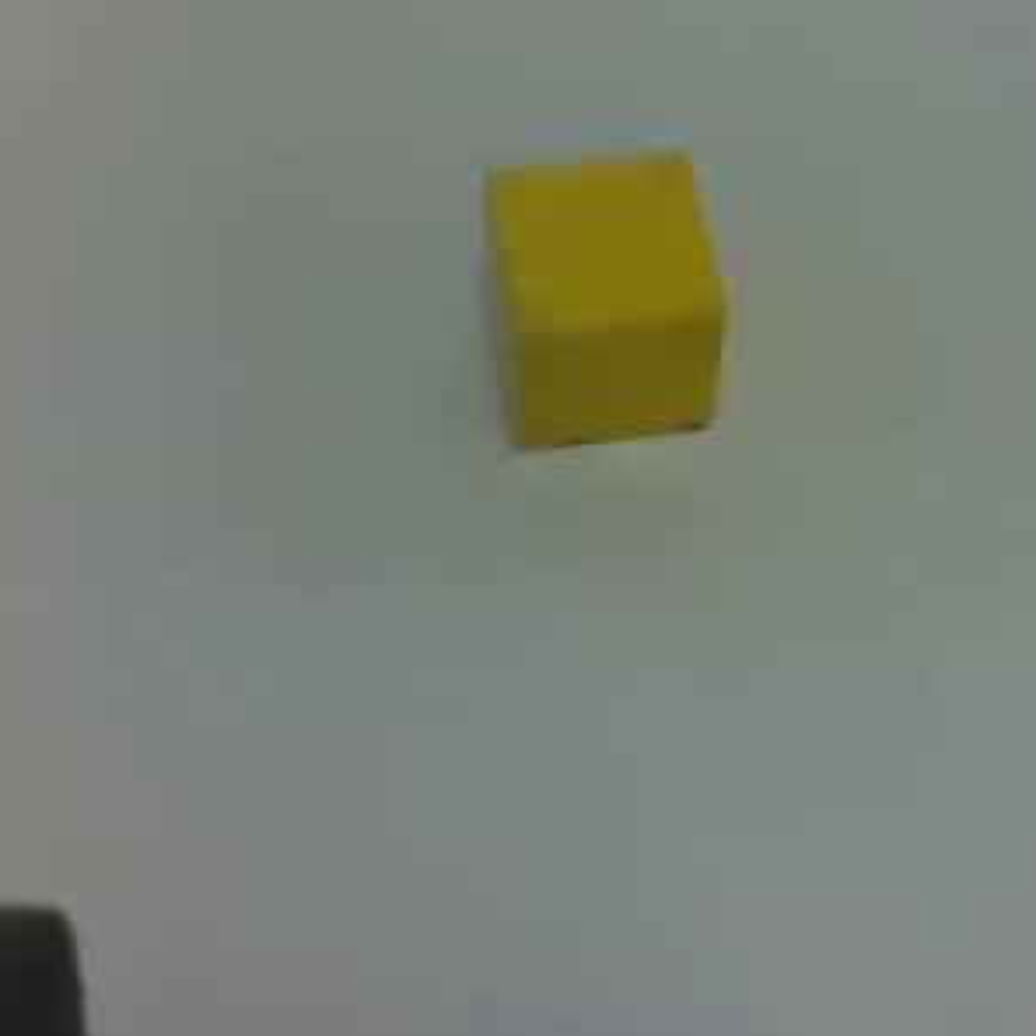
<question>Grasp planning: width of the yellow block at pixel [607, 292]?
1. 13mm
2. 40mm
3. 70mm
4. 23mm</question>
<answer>2</answer>
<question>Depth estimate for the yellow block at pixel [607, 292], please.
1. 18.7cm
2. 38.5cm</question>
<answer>2</answer>
